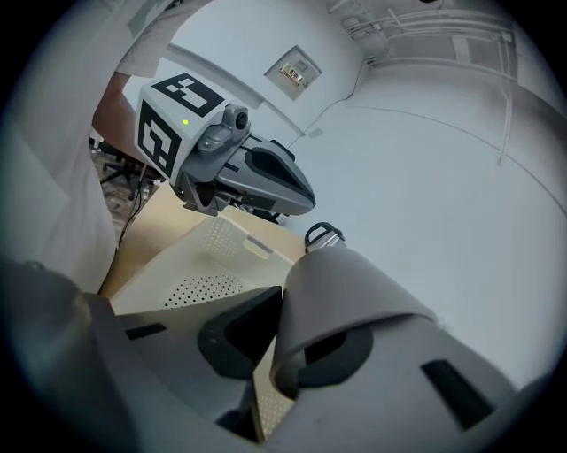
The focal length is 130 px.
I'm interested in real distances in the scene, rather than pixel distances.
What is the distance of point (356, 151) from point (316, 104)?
81.5 centimetres

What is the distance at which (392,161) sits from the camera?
68.1 centimetres

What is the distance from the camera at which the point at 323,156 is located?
1.136 meters

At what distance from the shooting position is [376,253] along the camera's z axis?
2.096 feet

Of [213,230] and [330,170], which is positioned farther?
[330,170]

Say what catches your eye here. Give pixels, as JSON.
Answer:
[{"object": "basket", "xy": [199, 260]}, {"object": "cup", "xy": [349, 296]}]

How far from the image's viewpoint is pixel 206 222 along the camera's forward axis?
23.9cm

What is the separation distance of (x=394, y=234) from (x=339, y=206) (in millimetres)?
398

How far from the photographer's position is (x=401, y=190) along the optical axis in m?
0.614

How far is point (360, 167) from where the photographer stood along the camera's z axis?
0.848 meters

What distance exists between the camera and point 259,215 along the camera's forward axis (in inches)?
45.30

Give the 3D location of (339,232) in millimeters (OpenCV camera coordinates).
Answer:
(264, 37, 625)

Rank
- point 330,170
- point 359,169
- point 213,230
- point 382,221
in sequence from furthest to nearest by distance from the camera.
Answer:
1. point 330,170
2. point 359,169
3. point 382,221
4. point 213,230

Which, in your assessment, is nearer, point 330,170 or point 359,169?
point 359,169

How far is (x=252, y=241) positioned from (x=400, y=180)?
880 mm

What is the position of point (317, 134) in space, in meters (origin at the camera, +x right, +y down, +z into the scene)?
(0.355, -1.007, 1.297)

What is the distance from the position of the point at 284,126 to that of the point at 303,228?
1.124 meters

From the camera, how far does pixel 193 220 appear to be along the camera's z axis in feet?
1.129
